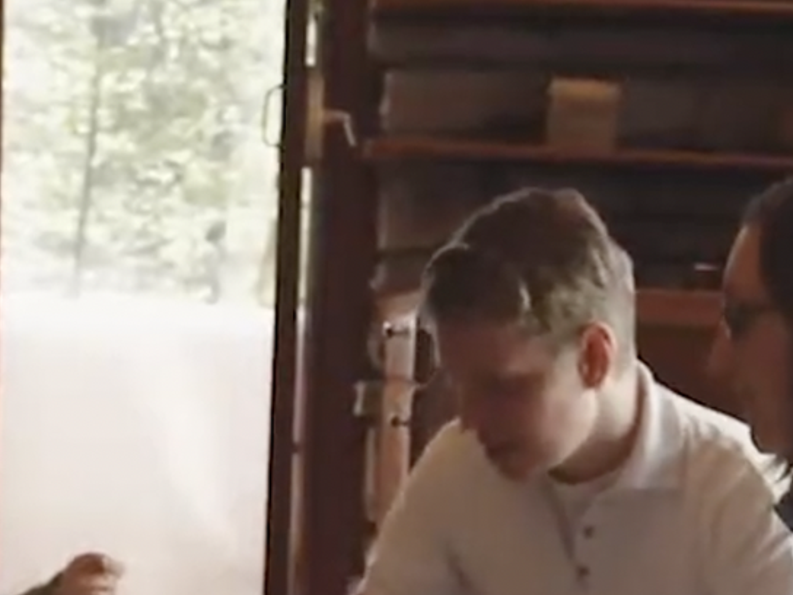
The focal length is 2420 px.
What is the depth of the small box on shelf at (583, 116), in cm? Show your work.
Endpoints: (583, 77), (583, 155)
True size ≈ 12.9 cm
Size in pixels = 155 − 77 = 78 px
Depth = focal length × true size / size in pixels = 2420 × 12.9 / 78 = 400.2 cm
